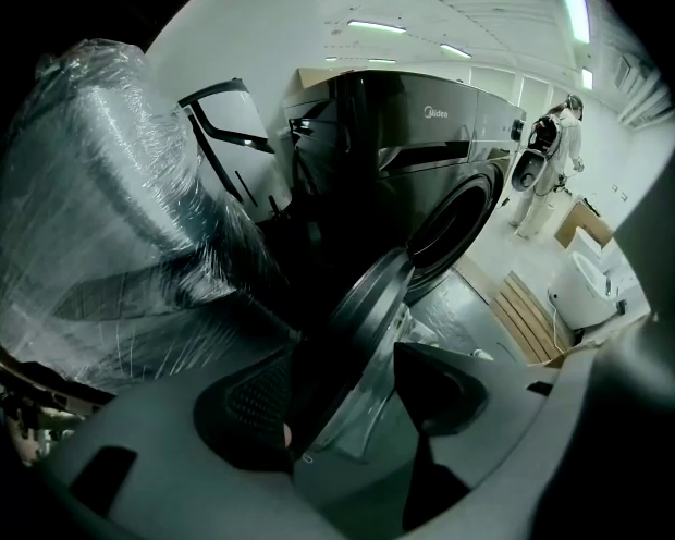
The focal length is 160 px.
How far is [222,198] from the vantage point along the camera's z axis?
0.35 m

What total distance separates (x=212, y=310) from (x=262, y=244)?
260 millimetres

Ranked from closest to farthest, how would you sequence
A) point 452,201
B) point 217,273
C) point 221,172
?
point 217,273, point 452,201, point 221,172

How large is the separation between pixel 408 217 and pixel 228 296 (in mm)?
377

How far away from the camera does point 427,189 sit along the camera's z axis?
25.7 centimetres

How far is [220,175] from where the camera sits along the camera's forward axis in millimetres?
661

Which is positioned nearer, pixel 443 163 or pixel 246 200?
pixel 443 163

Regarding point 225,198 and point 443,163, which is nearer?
point 443,163

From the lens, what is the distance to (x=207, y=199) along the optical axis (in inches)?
10.14

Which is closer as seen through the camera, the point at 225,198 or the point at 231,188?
the point at 225,198

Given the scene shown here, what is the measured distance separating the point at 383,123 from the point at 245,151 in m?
0.86

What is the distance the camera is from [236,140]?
24.25 inches

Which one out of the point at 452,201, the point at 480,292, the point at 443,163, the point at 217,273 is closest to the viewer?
the point at 443,163

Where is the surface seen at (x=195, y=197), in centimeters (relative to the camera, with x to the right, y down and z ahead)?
(-24.6, -12.5, 21.9)

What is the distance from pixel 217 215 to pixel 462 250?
823mm

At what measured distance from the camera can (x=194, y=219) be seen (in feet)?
0.71

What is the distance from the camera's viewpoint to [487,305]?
75.1cm

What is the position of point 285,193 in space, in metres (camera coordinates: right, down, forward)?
(-0.329, -0.489, 0.967)

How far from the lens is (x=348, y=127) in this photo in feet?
0.60

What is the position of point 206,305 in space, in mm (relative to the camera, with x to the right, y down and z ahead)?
(-232, 63, 244)

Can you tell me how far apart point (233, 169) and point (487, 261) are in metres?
1.86

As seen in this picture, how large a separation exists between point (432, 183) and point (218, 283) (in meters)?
0.42

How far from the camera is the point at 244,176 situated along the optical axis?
0.74 m
